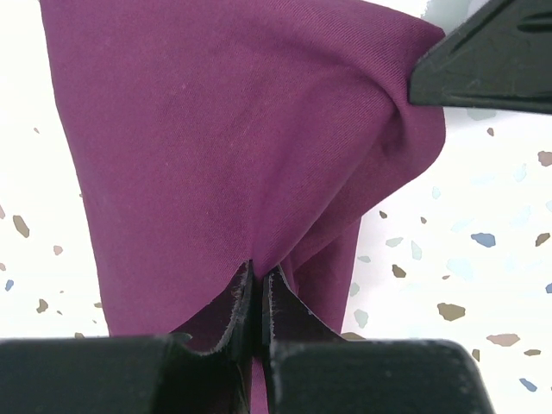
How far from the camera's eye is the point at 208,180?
0.554 feet

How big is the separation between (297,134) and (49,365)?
4.76 inches

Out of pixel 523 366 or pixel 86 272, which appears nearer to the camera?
pixel 523 366

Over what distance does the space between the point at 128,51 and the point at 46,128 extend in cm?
11.0

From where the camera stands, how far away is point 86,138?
18.1cm

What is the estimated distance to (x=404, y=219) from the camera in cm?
21.5

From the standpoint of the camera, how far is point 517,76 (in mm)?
100

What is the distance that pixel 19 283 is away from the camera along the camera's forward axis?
29.5 cm

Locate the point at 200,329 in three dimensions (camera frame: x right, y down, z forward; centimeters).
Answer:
(-1.9, 2.8, 7.8)

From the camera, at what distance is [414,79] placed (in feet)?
0.380

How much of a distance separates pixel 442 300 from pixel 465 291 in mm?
16

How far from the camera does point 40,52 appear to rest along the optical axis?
0.694ft

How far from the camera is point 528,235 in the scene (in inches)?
8.08

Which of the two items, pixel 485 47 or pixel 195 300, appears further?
pixel 195 300

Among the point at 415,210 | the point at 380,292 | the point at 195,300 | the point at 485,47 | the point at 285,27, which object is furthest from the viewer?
the point at 380,292

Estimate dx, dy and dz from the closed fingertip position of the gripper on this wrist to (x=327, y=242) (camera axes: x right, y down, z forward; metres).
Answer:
(0.033, -0.007, 0.035)

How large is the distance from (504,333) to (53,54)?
334 mm

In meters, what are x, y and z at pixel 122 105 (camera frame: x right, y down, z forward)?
(-0.083, -0.054, 0.173)

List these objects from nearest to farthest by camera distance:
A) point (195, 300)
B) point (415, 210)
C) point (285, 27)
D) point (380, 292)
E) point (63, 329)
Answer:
point (285, 27)
point (195, 300)
point (415, 210)
point (380, 292)
point (63, 329)

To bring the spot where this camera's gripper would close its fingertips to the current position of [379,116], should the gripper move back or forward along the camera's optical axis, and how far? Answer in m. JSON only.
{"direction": "back", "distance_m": 0.019}

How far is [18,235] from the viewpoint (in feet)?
0.896

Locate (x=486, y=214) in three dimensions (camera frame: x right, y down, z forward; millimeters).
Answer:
(126, 3, 205)

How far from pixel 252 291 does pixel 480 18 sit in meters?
0.107

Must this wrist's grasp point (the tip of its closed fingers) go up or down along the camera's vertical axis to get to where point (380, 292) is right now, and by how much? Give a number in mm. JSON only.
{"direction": "down", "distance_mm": 34}

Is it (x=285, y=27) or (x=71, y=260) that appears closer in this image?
(x=285, y=27)

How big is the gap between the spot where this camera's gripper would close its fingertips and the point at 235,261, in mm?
27

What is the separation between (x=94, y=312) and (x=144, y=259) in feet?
0.472
